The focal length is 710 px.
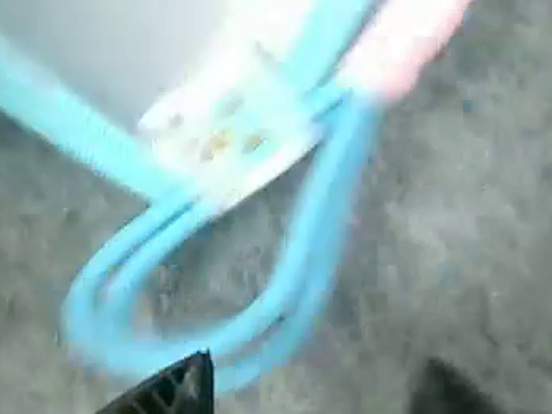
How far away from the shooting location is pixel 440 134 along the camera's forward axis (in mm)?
208

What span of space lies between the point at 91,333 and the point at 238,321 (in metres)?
0.039

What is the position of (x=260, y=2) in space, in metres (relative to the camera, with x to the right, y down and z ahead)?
(-0.004, -0.058, 0.211)

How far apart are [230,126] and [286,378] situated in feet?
0.233

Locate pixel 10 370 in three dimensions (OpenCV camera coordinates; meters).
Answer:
(-0.070, 0.043, 0.185)

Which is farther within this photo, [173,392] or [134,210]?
[134,210]

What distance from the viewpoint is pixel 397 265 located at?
0.200 metres

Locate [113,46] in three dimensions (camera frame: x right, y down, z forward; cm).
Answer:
(-4.5, -4.5, 20.5)

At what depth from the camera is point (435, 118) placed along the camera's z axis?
0.686 ft

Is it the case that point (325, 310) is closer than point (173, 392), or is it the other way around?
point (173, 392)

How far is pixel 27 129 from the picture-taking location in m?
0.197

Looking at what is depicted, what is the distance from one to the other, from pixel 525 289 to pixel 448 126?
0.170ft

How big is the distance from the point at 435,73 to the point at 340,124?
0.108 ft

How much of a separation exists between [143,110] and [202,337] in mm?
65

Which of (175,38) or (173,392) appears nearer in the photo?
(173,392)

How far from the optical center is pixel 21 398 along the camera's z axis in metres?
0.184

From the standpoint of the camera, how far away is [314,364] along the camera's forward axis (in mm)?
192

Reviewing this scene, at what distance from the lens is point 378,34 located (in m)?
0.209

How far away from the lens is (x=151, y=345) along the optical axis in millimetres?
189

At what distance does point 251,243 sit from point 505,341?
76 millimetres

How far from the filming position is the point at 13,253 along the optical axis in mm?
190
